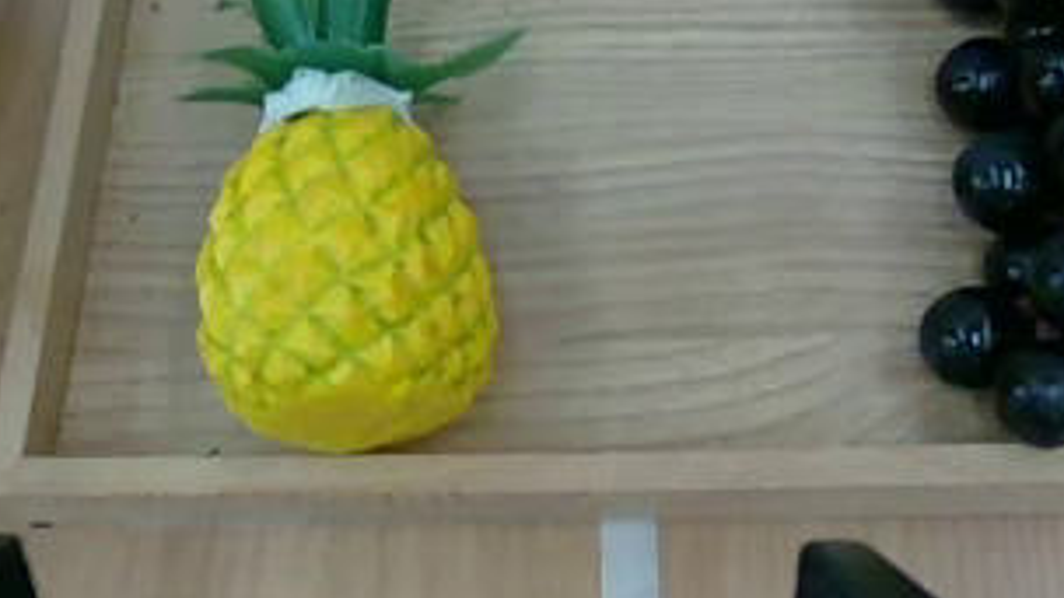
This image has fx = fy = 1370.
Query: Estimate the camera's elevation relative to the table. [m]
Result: 0.290
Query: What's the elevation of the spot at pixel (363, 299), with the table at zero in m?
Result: 0.064
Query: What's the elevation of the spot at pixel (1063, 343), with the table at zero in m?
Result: 0.031
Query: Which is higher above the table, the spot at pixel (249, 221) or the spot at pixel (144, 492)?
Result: spot at pixel (249, 221)
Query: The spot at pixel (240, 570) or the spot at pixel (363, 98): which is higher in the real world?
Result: spot at pixel (363, 98)
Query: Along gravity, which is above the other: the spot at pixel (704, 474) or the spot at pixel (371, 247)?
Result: spot at pixel (371, 247)
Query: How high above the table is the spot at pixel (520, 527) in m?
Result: 0.000
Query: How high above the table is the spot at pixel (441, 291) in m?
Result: 0.055
